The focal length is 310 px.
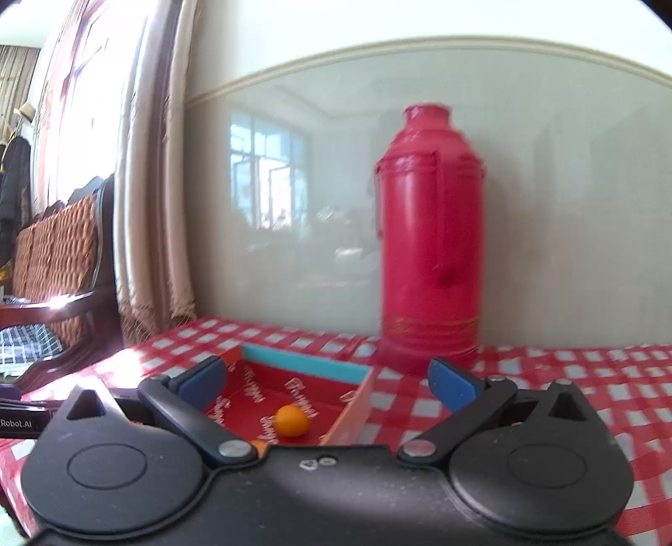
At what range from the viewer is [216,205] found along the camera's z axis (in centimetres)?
67.9

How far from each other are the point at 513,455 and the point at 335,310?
1.816 feet

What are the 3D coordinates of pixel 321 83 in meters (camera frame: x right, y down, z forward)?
(-0.015, -0.397, 0.527)

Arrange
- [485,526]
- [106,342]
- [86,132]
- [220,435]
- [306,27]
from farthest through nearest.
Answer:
[86,132] > [106,342] > [306,27] > [220,435] > [485,526]

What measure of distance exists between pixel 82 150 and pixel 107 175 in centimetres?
74.2

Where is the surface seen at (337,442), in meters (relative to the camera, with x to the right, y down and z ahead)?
(0.007, 0.123, 0.223)

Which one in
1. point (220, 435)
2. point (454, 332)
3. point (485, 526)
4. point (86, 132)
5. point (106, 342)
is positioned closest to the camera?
point (485, 526)

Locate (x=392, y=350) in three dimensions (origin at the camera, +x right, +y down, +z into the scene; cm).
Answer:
(8.8, 8.9, 41.5)

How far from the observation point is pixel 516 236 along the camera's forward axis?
0.447 metres

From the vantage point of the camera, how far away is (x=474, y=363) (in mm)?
408

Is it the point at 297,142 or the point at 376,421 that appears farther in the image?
the point at 297,142

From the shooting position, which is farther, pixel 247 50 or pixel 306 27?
pixel 247 50

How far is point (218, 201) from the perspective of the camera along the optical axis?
2.211 feet

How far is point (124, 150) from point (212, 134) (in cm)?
22.6

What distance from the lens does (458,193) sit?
33.0 cm

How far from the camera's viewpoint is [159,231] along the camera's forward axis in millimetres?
651

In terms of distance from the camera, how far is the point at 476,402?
7.3 cm

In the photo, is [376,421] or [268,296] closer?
[376,421]

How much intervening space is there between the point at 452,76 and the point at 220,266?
633 mm

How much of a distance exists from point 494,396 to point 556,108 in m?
0.563

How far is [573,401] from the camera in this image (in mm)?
65

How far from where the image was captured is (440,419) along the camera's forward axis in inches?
11.73

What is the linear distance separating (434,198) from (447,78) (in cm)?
29.4
